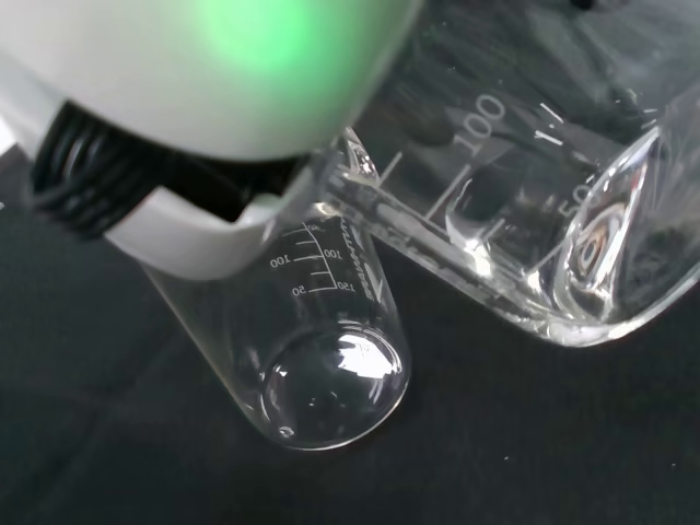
> Which of these two is further from the camera: the surface at (284, 286), the surface at (118, 315)?
(a) the surface at (118, 315) (b) the surface at (284, 286)
(a)
> So how far away from us is the surface at (560, 432) in this picture?
(a) 3.7 inches (b) 7.8 inches (c) 1.8 inches (d) 16.4 inches
(b)
> Depth estimate for the surface at (373, 440), please.
(a) 8.5 inches (b) 4.6 inches (c) 15.7 inches
(a)
> I'd like the distance from the camera to the surface at (237, 303).
(a) 4.3 inches (b) 18.1 inches (c) 8.8 inches (d) 37.3 inches
(c)
> Which of these two is further from the camera: the surface at (331, 331), the surface at (129, 334)?
(a) the surface at (129, 334) (b) the surface at (331, 331)
(a)
